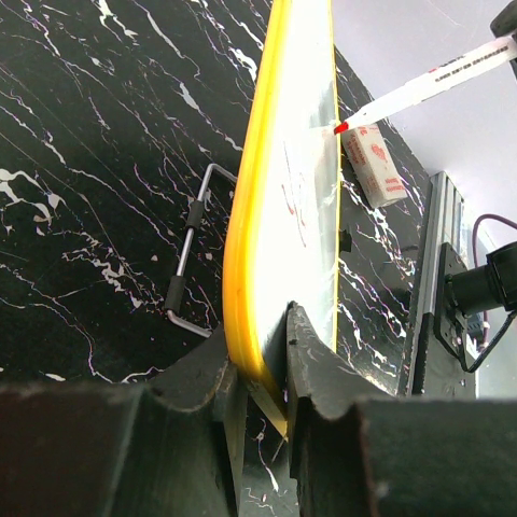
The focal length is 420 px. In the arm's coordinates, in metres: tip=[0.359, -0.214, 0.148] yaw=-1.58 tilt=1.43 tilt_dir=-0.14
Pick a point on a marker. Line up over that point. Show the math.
Marker: at (500, 51)
Going straight down, the gripper lands at: (263, 316)
Error right in the picture ≈ 0.048 m
Error up in the picture ≈ 0.100 m
Picture right, in the arm's axes = (cos(yaw), sin(yaw)) = (cos(-1.58), sin(-1.58)) = (-0.009, -1.000)
Picture up, in the arm's axes = (-sin(yaw), cos(yaw)) = (1.000, -0.009)
Move = error right × picture right + error up × picture up = 0.048 × (-0.009, -1.000) + 0.100 × (1.000, -0.009) = (0.100, -0.049) m
New position = tip + move = (0.359, -0.214) + (0.100, -0.049) = (0.459, -0.263) m
Length of the move = √(0.100² + (-0.049)²) = 0.111 m
Lined up before the move (within 0.02 m)? 0.111 ≥ 0.02, so no
